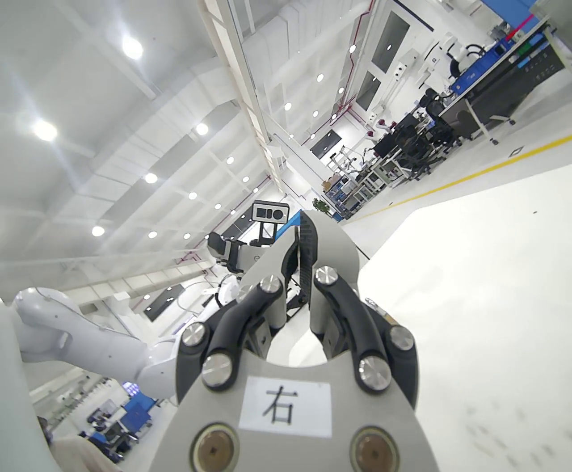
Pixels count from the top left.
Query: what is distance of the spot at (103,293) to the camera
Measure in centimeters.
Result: 451.4
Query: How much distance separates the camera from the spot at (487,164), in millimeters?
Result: 2364
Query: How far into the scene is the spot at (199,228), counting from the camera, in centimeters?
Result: 639.5
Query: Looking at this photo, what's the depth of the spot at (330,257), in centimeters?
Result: 10.1
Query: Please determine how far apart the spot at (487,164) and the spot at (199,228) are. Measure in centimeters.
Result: 643.1
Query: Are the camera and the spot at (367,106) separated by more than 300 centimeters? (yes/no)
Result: yes
